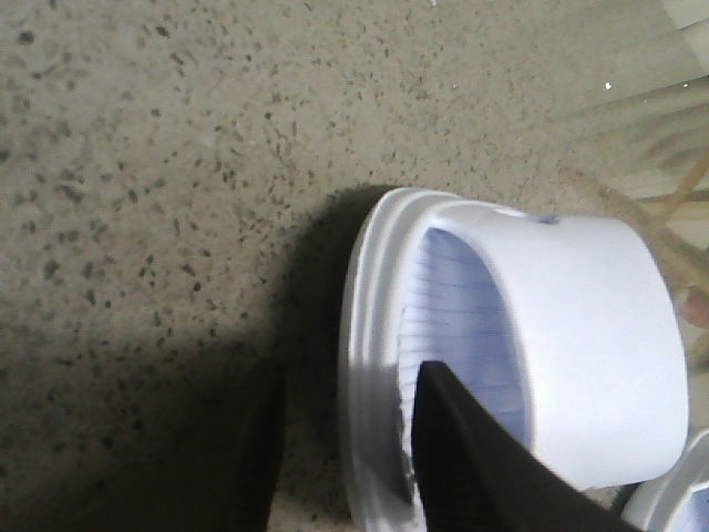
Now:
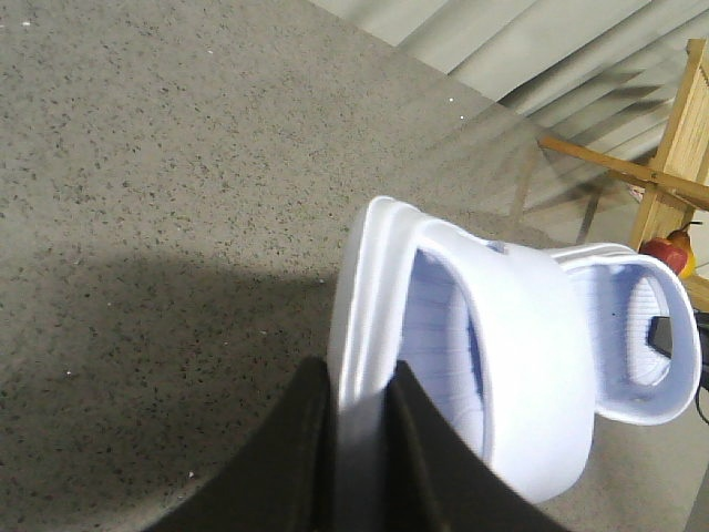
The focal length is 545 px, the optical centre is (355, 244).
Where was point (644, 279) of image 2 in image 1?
out of view
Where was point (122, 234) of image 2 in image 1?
[447, 151]
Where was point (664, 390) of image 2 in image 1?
out of view
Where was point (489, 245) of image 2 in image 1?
moved
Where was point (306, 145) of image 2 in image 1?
[580, 82]
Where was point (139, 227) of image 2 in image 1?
[459, 146]
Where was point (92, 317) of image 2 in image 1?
hidden
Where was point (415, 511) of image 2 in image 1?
on the gripper
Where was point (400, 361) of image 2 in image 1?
moved
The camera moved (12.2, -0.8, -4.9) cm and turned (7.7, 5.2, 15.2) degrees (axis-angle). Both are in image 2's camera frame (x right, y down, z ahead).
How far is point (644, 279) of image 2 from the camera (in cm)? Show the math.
Same point in image 1: out of view, so can't triangulate
Depth by eye ≈ 29.2 cm
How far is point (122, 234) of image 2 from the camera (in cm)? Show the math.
Same point in image 1: (447, 151)
Lens distortion: small
Corrected for the turn = (447, 151) rotated by (-7.7, -5.2, -15.2) degrees = (379, 211)
Disparity in x = 379 − 122 = 257 px
Pixels from centre = 379 − 355 = 24 px
Depth = (focal length × move right − pixels from centre × move ahead) ÷ disparity = (545 × 12.2 − 24 × (-4.9)) ÷ 257 = (6649 − (-117.6)) ÷ 257 = 6766.6 ÷ 257 = 26.3 cm
